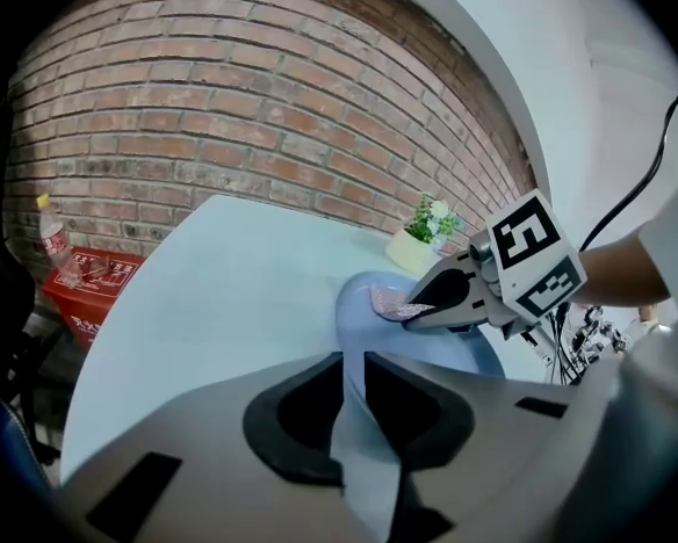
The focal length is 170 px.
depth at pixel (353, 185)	45.7 cm
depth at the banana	not in view
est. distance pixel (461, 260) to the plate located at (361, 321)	13.8 cm
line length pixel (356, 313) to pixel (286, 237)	19.7 cm
